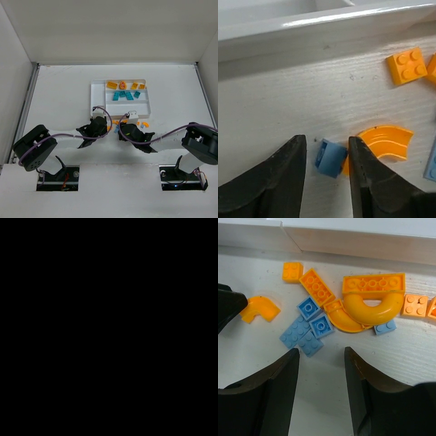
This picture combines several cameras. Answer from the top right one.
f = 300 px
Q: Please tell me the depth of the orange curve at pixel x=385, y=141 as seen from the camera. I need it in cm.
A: 15.8 cm
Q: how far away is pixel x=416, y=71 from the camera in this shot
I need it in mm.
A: 157 mm
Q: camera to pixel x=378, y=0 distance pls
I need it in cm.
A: 16.0 cm
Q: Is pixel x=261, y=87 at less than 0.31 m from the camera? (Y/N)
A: Y
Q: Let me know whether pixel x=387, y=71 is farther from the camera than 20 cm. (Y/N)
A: N
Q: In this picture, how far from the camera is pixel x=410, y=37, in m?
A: 0.166 m
